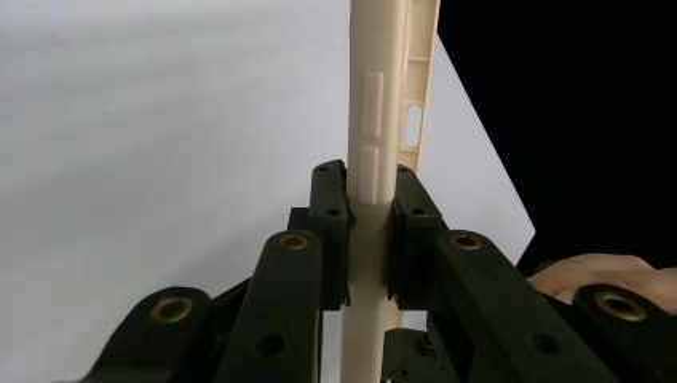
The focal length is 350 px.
**Depth estimate for pixel (x=285, y=31), please.**
around 11.3 inches

**So how far away from us is pixel (x=369, y=39) in this picture?**
around 2.9 inches

**Depth of pixel (x=376, y=185) from the viewer?**
around 3.3 inches

**What's the length of the vector from pixel (x=376, y=185) to pixel (x=369, y=39)?**
around 1.3 inches

**Pixel (x=297, y=179) is it farther from camera than pixel (x=395, y=244)?**
yes

**i need the depth for pixel (x=345, y=225)**
around 3.2 inches

